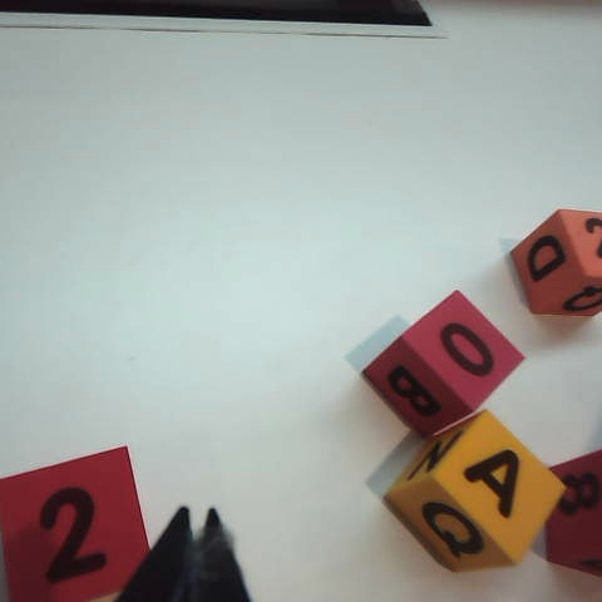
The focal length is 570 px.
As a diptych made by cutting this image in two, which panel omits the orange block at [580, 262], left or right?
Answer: left
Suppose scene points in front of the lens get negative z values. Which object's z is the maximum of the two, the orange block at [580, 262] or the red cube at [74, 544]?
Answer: the red cube
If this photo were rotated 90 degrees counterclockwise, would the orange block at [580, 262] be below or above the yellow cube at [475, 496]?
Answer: above
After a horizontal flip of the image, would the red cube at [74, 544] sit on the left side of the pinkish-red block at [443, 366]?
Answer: no
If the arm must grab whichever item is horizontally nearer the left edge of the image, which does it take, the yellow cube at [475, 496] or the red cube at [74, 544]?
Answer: the red cube
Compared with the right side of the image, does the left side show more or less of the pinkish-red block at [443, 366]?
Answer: less
